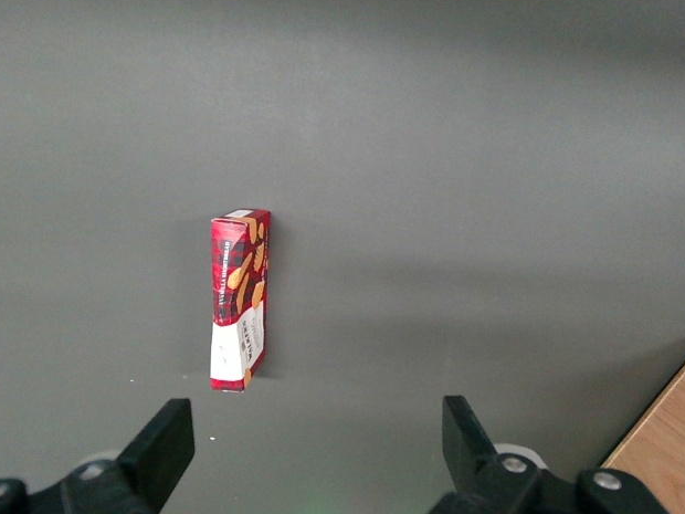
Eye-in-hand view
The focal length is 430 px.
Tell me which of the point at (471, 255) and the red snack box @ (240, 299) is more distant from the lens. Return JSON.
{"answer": "point at (471, 255)"}
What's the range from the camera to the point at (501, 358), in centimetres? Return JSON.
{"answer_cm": 58.1}
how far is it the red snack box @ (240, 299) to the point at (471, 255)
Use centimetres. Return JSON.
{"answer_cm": 29.1}
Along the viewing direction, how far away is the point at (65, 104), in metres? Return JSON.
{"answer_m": 0.511}
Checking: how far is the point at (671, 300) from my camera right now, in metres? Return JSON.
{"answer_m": 0.557}
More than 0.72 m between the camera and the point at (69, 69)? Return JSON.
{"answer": false}
